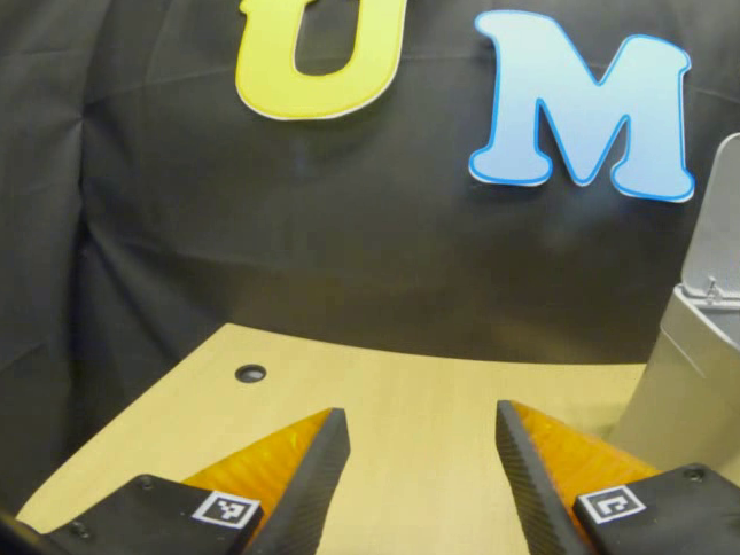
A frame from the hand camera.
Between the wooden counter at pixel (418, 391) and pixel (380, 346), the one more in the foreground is the wooden counter at pixel (418, 391).
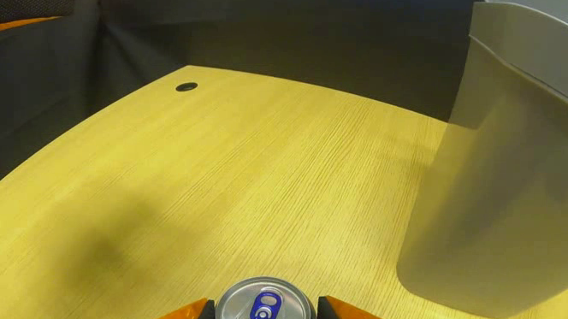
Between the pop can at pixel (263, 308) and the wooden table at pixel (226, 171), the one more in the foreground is the pop can.
